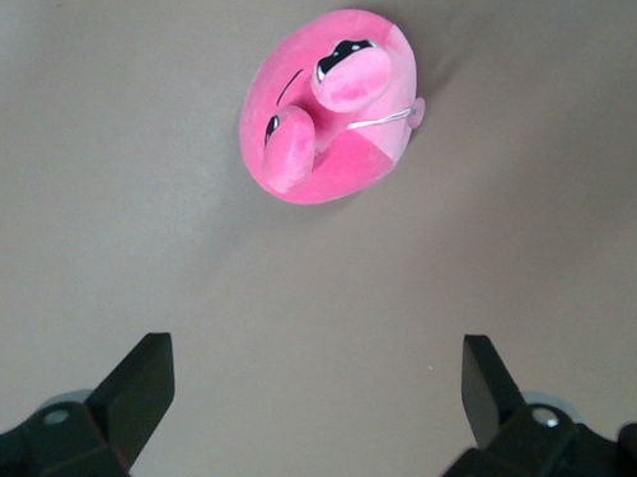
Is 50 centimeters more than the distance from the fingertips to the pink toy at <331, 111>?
yes
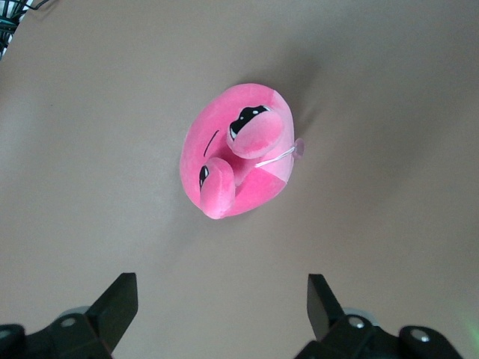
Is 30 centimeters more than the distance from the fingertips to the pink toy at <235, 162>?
yes
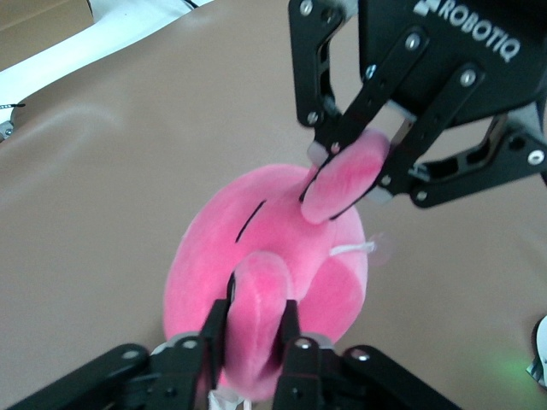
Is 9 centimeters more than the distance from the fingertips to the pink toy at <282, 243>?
yes
